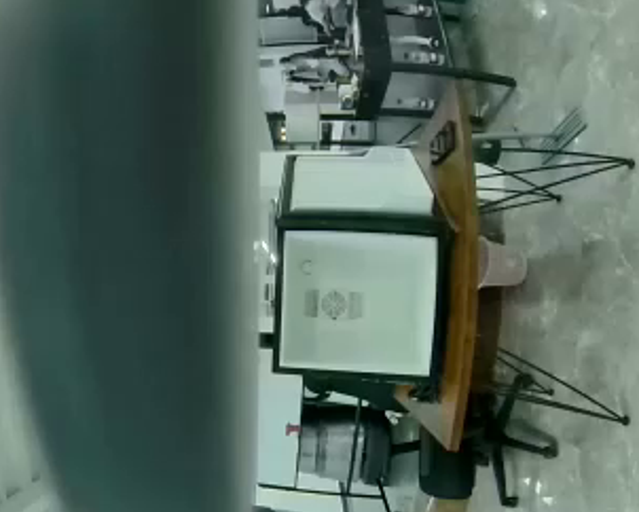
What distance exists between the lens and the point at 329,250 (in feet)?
3.63

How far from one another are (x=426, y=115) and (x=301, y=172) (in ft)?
4.91

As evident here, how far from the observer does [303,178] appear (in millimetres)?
1019

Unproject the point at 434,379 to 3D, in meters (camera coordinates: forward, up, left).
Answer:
(0.847, -0.323, -0.331)

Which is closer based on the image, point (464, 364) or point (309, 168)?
point (464, 364)

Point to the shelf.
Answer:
(371,34)

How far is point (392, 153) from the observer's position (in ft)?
3.62

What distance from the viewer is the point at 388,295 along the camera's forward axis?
3.567 feet

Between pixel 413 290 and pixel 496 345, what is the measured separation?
3.341ft

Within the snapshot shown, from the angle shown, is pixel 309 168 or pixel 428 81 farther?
pixel 428 81

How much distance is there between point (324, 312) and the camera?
3.513 feet

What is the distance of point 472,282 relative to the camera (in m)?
0.80

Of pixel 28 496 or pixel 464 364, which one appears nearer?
pixel 464 364

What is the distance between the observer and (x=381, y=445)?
8.530 feet

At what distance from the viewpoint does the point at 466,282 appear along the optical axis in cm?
81.3

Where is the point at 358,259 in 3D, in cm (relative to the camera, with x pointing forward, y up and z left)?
(110.7, -0.9, -13.0)

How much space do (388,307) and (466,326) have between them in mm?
327

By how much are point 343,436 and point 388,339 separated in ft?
7.02
